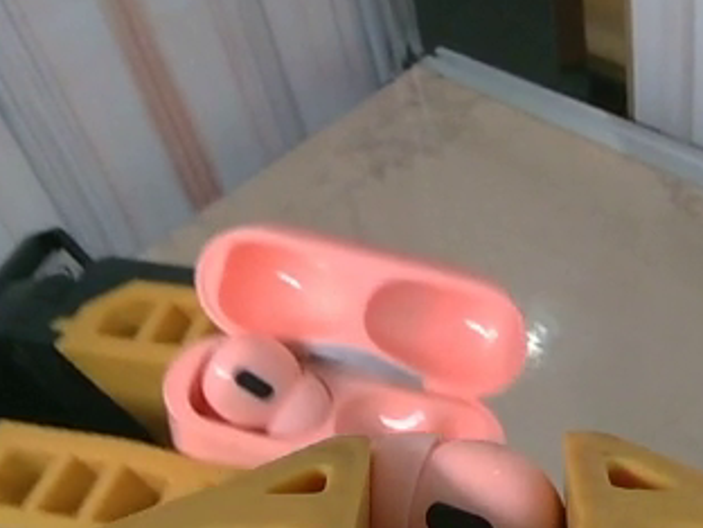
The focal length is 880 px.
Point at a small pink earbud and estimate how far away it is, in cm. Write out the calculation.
Location: (257, 386)
Edges: (208, 359), (323, 416)
Apparent size = √((323 - 208)² + (416 - 359)²) = 128 px
Real size ≈ 2.2 cm
Distance = focal length · real size / apparent size = 880 · 2.2 / 128 = 15.1 cm
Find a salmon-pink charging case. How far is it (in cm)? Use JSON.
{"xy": [303, 287], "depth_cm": 15.4}
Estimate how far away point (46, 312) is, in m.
0.189
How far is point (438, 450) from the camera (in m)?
0.086
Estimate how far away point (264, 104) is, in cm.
85.6
